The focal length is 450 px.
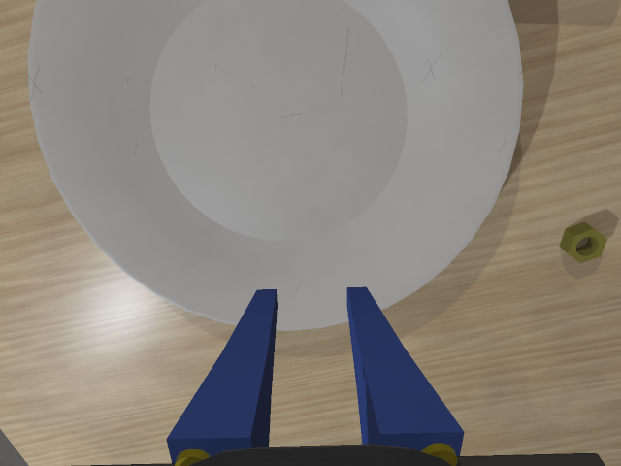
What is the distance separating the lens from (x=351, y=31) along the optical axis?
0.705 feet

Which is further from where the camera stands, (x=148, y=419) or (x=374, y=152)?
(x=148, y=419)

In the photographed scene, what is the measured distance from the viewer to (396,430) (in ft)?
0.225

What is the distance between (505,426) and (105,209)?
12.25 inches

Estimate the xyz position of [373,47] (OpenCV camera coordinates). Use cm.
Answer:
(3.0, -9.0, 21.8)

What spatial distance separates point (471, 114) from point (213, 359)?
8.81 inches

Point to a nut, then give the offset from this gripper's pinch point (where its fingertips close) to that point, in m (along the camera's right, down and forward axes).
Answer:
(586, 249), offset (0.160, -0.008, 0.137)

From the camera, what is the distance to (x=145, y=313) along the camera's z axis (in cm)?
29.3

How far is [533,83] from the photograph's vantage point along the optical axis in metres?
0.227

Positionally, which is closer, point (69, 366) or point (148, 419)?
point (69, 366)

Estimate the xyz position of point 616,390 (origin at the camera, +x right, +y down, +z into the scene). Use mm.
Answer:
(214, 110, 315)

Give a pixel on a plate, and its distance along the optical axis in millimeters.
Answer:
(277, 142), 239 millimeters

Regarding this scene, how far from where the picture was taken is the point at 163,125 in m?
0.236

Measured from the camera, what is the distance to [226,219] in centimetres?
25.9

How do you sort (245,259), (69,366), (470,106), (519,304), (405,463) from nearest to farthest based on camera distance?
(405,463)
(470,106)
(245,259)
(519,304)
(69,366)

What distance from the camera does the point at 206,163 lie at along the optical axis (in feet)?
0.802

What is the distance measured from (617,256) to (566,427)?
143mm

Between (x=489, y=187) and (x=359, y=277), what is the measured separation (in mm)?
85

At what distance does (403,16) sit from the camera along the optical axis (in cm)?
20.8
